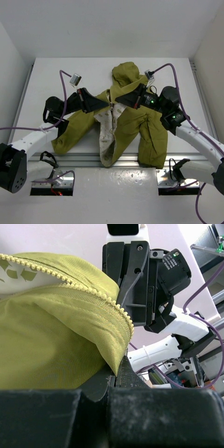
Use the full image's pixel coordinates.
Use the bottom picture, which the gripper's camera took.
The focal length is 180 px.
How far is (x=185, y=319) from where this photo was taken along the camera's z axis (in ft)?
1.421

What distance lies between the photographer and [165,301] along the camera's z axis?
33.0 centimetres

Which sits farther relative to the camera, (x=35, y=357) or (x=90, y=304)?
(x=35, y=357)

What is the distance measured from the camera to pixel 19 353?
133 millimetres

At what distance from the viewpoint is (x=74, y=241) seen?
666 millimetres

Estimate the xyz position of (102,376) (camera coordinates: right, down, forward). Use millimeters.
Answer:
(-5, 22, 100)

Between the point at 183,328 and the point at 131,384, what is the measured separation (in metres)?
0.401

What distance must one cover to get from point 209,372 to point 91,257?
14.621 ft

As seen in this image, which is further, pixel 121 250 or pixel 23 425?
pixel 121 250

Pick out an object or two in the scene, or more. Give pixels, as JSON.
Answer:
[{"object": "zipper teeth", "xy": [93, 294]}]

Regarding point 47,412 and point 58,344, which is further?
point 58,344

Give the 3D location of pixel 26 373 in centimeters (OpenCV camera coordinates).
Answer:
(-5.8, 2.6, 13.0)

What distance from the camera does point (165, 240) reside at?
0.660m

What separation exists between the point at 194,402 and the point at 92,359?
0.099m

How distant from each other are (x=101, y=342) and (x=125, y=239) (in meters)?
0.190

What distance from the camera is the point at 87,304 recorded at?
0.347ft

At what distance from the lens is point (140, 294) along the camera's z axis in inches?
8.95

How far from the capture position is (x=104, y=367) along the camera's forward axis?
0.116 meters
